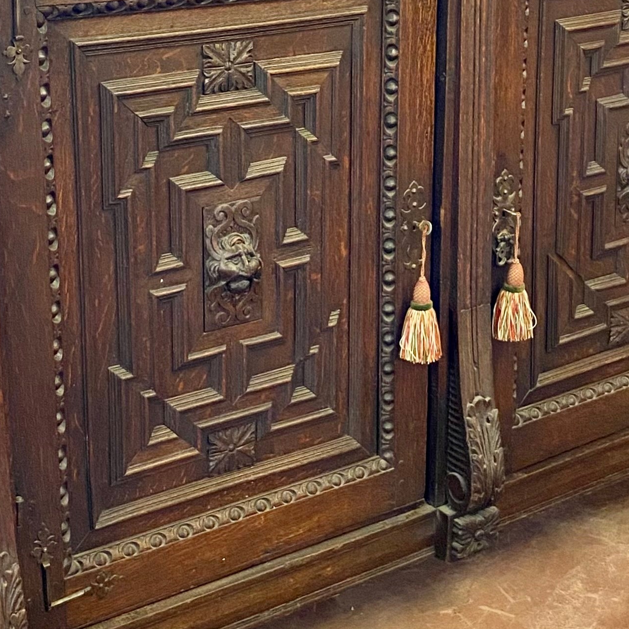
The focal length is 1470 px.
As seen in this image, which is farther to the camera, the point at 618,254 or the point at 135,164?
the point at 618,254

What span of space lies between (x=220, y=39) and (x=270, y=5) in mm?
78

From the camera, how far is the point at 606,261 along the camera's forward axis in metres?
2.21

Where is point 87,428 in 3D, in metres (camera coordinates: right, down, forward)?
(-0.27, 0.13, 1.75)

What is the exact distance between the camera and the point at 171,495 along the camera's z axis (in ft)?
6.03

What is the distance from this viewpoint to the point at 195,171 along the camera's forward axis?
1735 millimetres

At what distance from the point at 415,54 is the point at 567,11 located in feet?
0.90

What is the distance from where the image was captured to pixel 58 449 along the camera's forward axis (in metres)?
1.72

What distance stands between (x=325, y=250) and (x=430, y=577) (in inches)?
25.4

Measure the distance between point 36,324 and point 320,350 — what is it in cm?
42

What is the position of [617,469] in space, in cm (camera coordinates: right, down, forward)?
(47, 24, 233)

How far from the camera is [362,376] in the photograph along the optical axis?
6.50ft

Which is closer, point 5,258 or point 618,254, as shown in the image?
point 5,258

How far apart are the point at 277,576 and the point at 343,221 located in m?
0.48

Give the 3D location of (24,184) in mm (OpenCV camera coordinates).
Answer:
(-318, -142, 1599)

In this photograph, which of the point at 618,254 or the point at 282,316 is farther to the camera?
the point at 618,254

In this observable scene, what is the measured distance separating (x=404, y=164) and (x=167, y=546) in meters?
0.57

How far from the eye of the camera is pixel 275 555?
6.41 ft

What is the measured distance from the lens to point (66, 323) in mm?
1688

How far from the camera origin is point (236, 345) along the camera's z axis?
184 centimetres

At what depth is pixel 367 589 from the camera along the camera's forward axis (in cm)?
225
